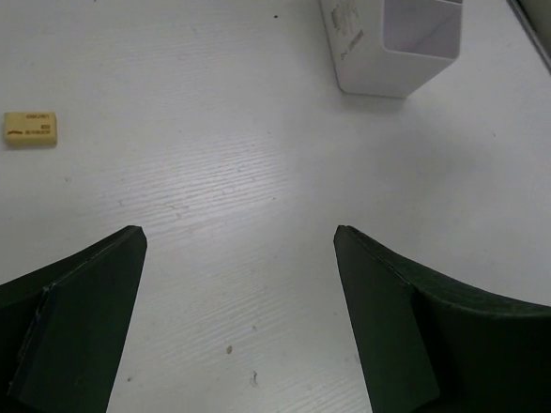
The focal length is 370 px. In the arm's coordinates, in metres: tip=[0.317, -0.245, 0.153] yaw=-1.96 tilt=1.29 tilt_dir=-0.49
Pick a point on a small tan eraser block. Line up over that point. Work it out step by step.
Small tan eraser block: pixel (26, 129)
Going straight down, the gripper lands at: (187, 283)
Error right in the picture ≈ -0.123 m
Error up in the picture ≈ 0.101 m
Picture right, in the arm's axes = (cos(yaw), sin(yaw)) = (cos(-1.96), sin(-1.96)) = (-0.379, -0.925)
Picture up, in the arm's axes = (-sin(yaw), cos(yaw)) = (0.925, -0.379)
Move = error right × picture right + error up × picture up = -0.123 × (-0.379, -0.925) + 0.101 × (0.925, -0.379) = (0.140, 0.075) m
Target = tip + move = (0.317, -0.245) + (0.140, 0.075) = (0.457, -0.170) m
Distance to move = √(0.140² + 0.075²) = 0.159 m
Lined up before the move (within 0.02 m)? 0.159 ≥ 0.02, so no
